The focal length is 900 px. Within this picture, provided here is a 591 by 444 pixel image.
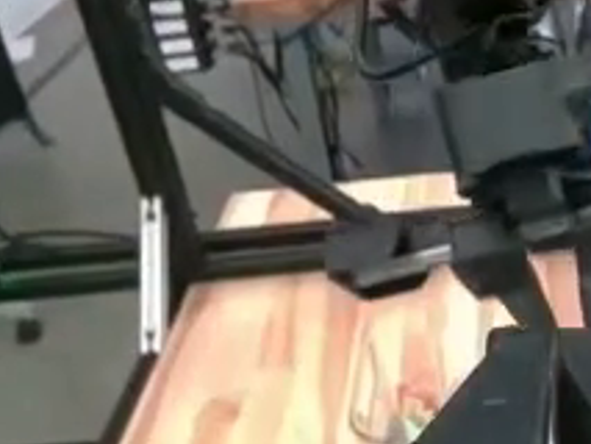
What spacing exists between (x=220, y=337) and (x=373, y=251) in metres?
0.53

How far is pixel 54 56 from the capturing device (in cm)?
426.6

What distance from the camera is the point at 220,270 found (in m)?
0.98

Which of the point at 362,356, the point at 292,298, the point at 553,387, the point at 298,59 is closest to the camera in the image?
the point at 553,387

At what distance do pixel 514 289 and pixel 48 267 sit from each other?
788 mm

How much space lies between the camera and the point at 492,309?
0.83m

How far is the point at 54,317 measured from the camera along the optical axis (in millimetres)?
2595

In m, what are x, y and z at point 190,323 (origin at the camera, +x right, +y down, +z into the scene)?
(-0.098, 0.100, 0.931)

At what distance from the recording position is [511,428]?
0.07 m

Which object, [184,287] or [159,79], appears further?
[184,287]

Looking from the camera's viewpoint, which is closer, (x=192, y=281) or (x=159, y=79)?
(x=159, y=79)

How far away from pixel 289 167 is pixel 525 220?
560 mm

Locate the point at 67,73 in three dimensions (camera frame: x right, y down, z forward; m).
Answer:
(-0.972, -0.657, 4.266)

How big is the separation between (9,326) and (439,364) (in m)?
2.04

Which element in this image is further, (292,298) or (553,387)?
(292,298)

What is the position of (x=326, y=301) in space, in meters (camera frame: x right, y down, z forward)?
(0.034, 0.078, 0.911)

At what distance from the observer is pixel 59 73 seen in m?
4.26

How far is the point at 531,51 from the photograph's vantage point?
365mm

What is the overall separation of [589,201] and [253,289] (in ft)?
2.04

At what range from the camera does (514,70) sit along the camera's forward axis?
34.3cm

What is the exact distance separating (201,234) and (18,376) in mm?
1528

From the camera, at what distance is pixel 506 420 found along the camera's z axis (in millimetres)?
77

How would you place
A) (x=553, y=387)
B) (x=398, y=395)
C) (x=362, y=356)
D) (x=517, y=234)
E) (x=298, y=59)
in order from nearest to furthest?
(x=553, y=387) → (x=517, y=234) → (x=398, y=395) → (x=362, y=356) → (x=298, y=59)
